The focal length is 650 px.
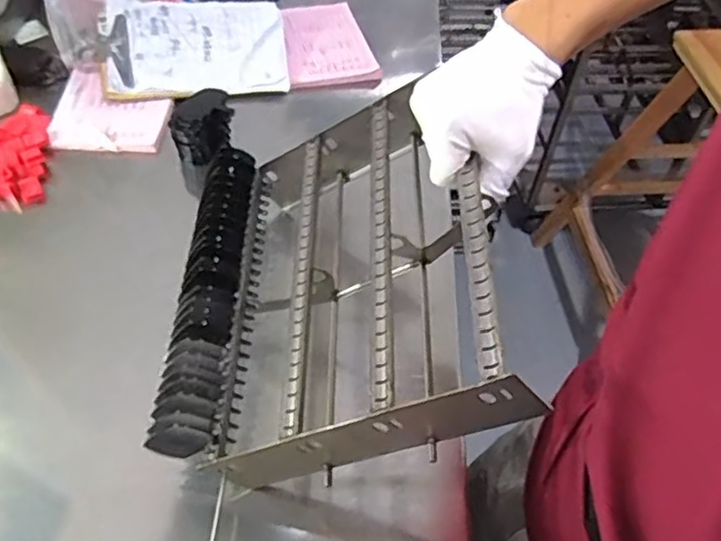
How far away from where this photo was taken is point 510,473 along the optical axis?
636 mm

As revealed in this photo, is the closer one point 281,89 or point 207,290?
point 207,290

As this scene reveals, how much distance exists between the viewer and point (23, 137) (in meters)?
0.74

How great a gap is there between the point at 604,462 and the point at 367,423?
0.15m

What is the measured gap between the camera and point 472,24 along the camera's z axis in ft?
4.85

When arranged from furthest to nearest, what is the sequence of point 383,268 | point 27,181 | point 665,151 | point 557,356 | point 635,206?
point 635,206 → point 557,356 → point 665,151 → point 27,181 → point 383,268

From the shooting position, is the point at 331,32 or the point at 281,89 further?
the point at 331,32

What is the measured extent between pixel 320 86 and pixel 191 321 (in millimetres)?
429

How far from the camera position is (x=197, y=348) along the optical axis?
1.556ft

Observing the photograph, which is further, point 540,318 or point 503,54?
point 540,318

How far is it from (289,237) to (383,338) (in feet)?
0.99

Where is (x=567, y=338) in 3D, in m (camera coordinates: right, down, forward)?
(0.523, 0.172, 1.615)

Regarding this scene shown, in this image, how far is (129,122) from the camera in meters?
0.77

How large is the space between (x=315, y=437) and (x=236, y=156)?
1.015ft

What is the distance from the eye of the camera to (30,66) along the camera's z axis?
80.2cm

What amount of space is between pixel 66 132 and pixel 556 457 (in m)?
0.62

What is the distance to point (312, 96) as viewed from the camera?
2.734 ft

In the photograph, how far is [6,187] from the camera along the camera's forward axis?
2.262 ft

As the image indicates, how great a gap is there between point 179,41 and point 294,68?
0.476ft

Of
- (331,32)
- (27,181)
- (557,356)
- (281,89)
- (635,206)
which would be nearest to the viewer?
(27,181)

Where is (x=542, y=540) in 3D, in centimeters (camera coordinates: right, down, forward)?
(15.4, 22.8, 53.3)

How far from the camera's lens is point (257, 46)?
2.743 feet

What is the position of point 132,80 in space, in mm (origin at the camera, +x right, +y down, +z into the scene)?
(-265, -221, 780)
